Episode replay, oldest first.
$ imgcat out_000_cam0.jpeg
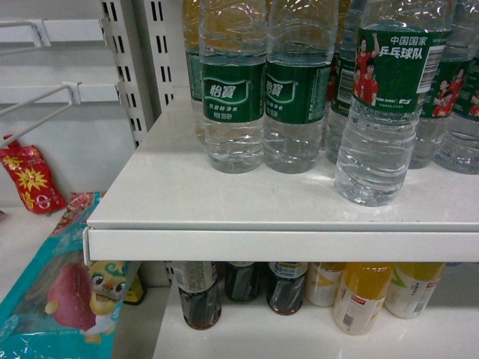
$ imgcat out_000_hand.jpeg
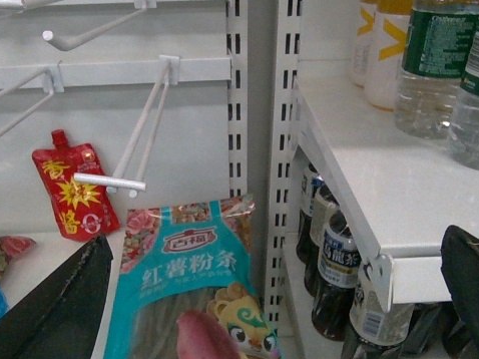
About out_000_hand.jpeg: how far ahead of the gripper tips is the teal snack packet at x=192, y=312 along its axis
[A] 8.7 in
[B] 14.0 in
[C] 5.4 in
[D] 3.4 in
A
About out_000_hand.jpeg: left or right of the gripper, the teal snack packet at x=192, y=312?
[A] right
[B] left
B
